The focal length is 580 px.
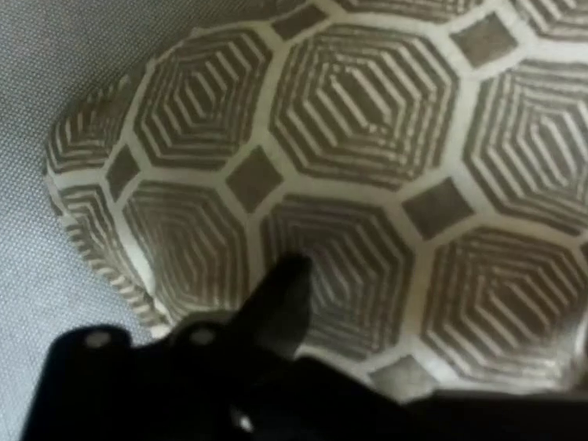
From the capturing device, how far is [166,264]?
0.168 metres

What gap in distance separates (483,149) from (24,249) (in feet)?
0.493

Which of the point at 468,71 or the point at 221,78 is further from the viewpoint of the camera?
the point at 221,78

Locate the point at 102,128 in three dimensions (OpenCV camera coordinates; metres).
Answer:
(-0.060, -0.029, 0.185)

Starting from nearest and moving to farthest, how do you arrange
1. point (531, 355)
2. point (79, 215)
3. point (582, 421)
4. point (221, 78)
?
point (582, 421)
point (531, 355)
point (221, 78)
point (79, 215)

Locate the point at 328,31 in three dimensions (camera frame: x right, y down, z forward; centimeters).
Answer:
(0.9, -5.0, 15.1)

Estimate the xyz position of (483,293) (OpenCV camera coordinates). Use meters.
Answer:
(0.047, 0.018, 0.139)

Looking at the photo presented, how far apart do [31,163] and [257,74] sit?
9.3cm

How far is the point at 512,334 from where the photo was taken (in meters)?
0.137

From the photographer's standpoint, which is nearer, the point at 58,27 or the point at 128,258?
the point at 128,258

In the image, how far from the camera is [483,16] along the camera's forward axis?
140mm

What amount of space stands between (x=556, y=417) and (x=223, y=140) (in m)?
0.107

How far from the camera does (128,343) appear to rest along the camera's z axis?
10.8cm

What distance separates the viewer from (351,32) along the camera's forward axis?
0.148 metres

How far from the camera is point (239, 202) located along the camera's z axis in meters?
0.156

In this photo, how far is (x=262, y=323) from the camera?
11.7 cm

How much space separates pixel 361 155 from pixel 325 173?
1.0cm

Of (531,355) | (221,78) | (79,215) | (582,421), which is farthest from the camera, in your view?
(79,215)

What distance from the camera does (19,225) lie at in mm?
199

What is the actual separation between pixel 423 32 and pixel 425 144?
29 millimetres

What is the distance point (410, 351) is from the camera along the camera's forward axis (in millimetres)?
143

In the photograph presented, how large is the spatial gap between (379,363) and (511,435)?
61 mm
